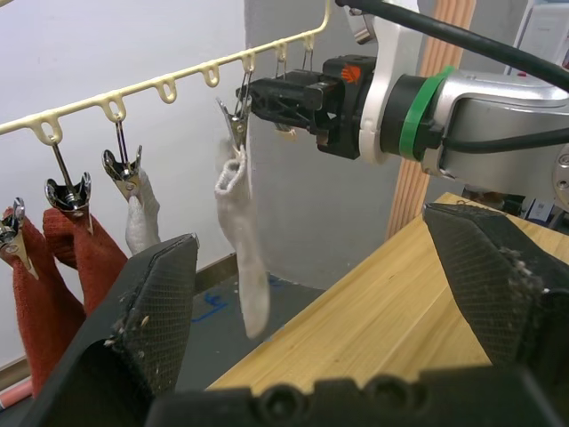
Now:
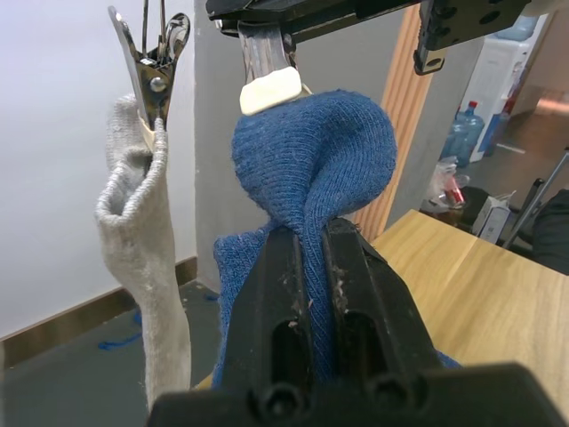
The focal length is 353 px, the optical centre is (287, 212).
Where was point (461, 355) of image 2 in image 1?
hidden
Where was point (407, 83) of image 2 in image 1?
hidden
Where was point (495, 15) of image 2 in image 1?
moved
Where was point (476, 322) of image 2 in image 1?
hidden
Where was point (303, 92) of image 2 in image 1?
moved
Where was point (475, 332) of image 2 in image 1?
hidden
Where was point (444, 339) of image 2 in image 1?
hidden
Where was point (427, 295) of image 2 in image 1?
hidden
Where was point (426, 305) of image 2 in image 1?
hidden
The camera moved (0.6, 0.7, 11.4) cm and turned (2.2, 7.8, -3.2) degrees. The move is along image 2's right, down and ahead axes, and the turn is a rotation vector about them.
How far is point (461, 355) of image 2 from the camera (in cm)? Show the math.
In image 1: hidden, so can't triangulate
Estimated depth ≈ 30.5 cm
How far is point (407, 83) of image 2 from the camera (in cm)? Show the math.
In image 1: hidden, so can't triangulate
Estimated depth ≈ 36.1 cm
